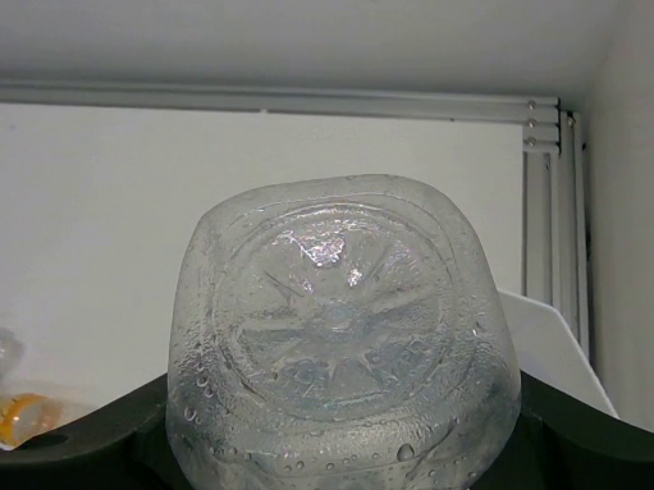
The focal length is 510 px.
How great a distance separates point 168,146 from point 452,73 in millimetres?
401

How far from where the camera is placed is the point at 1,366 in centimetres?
59.9

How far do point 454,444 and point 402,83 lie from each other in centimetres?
68.8

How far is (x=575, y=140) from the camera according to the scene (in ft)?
2.184

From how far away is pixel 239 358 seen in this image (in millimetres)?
91

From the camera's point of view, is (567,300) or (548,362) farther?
(567,300)

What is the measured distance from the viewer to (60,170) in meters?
0.725

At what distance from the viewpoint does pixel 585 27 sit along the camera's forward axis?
1.908 feet

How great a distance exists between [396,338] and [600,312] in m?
0.573

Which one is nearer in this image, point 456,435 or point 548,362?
point 456,435

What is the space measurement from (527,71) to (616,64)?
110 millimetres

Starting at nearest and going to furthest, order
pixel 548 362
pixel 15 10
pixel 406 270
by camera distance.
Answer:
pixel 406 270 < pixel 548 362 < pixel 15 10

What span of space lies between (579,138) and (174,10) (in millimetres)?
558

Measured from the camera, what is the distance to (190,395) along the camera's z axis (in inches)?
3.50

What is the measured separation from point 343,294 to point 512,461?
1.76 inches

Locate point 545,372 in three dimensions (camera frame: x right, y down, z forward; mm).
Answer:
(121, 71, 268)

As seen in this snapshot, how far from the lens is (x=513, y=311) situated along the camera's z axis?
27.2 centimetres

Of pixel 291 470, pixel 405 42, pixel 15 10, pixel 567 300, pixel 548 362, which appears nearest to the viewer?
pixel 291 470

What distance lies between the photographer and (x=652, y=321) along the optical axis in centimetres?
43.4

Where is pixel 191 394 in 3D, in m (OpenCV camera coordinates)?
(-0.024, 0.027, 0.089)

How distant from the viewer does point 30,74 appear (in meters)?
0.836

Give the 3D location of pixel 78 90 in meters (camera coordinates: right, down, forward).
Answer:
(-0.375, -0.234, 0.794)

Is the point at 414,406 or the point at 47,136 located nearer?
the point at 414,406
